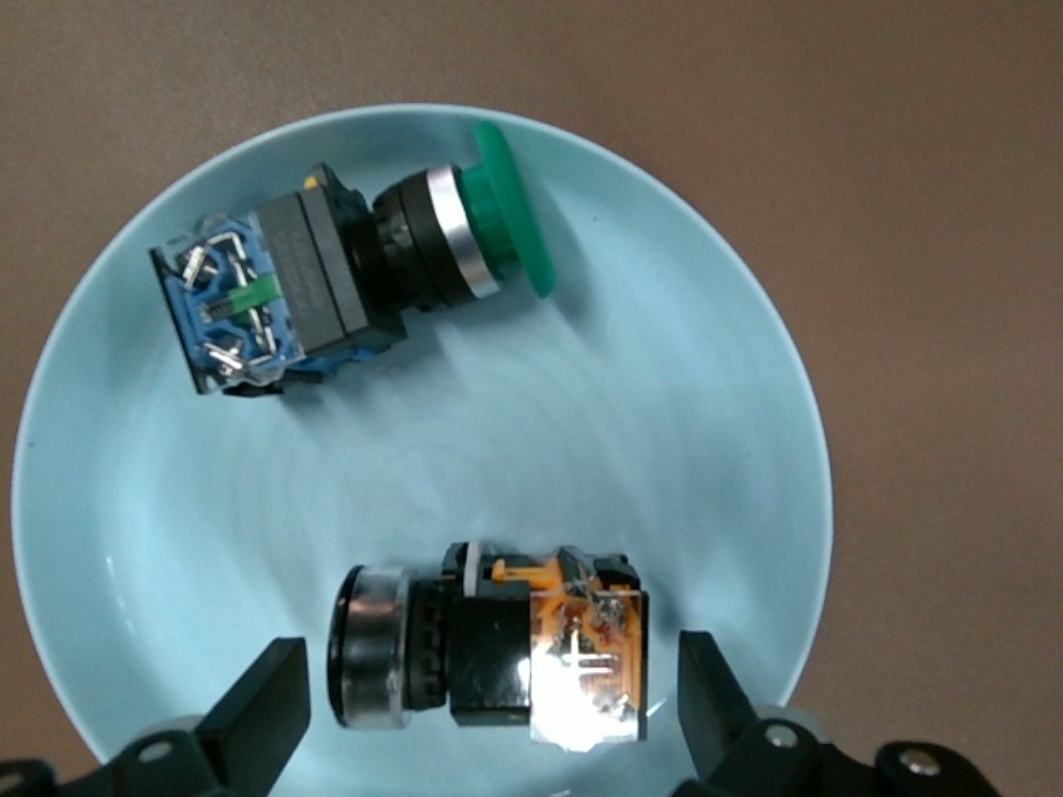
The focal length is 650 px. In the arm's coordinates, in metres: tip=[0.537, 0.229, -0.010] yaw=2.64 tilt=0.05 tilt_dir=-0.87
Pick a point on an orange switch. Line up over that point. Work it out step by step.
Orange switch: pixel (490, 651)
Spot straight below the gripper: (496, 648)
Offset right in the picture ≈ 0.002 m
Offset up in the picture ≈ 0.013 m
Picture right, in the arm's axes = (cos(yaw), sin(yaw)) = (cos(2.64), sin(2.64)) = (-0.877, 0.481)
Picture up, in the arm's axes = (-sin(yaw), cos(yaw)) = (-0.481, -0.877)
Move = offset right × picture right + offset up × picture up = 0.002 × (-0.877, 0.481) + 0.013 × (-0.481, -0.877) = (-0.008, -0.010) m
Target = tip + move = (0.537, 0.229) + (-0.008, -0.010) = (0.529, 0.219) m
Distance to move = √((-0.008)² + (-0.010)²) = 0.013 m
Lined up to begin with (within 0.02 m)? 0.013 < 0.02, so yes
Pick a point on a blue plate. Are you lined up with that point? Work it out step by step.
Blue plate: pixel (731, 301)
Spot straight below the gripper: (496, 648)
Offset right in the picture ≈ 0.057 m
Offset up in the picture ≈ 0.086 m
Picture right, in the arm's axes = (cos(yaw), sin(yaw)) = (cos(2.64), sin(2.64)) = (-0.877, 0.481)
Picture up, in the arm's axes = (-sin(yaw), cos(yaw)) = (-0.481, -0.877)
Move = offset right × picture right + offset up × picture up = 0.057 × (-0.877, 0.481) + 0.086 × (-0.481, -0.877) = (-0.091, -0.048) m
Target = tip + move = (0.537, 0.229) + (-0.091, -0.048) = (0.446, 0.181) m
Distance to move = √((-0.091)² + (-0.048)²) = 0.103 m
Lined up (within 0.02 m)? 0.103 ≥ 0.02, so no
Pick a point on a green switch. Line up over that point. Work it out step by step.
Green switch: pixel (341, 276)
Spot straight below the gripper: (496, 648)
Offset right in the picture ≈ -0.026 m
Offset up in the picture ≈ 0.092 m
Picture right, in the arm's axes = (cos(yaw), sin(yaw)) = (cos(2.64), sin(2.64)) = (-0.877, 0.481)
Picture up, in the arm's axes = (-sin(yaw), cos(yaw)) = (-0.481, -0.877)
Move = offset right × picture right + offset up × picture up = -0.026 × (-0.877, 0.481) + 0.092 × (-0.481, -0.877) = (-0.021, -0.093) m
Target = tip + move = (0.537, 0.229) + (-0.021, -0.093) = (0.516, 0.136) m
Distance to move = √((-0.021)² + (-0.093)²) = 0.095 m
Lined up to begin with (within 0.02 m)? 0.095 ≥ 0.02, so no
